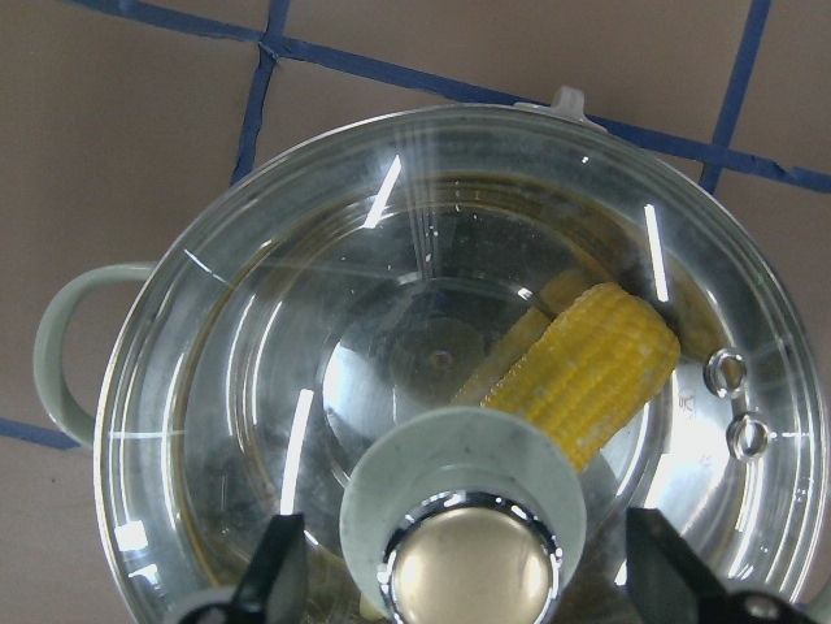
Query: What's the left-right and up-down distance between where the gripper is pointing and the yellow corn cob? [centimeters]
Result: Right by 6 cm / up by 2 cm.
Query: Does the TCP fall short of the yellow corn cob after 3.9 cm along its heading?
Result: Yes.
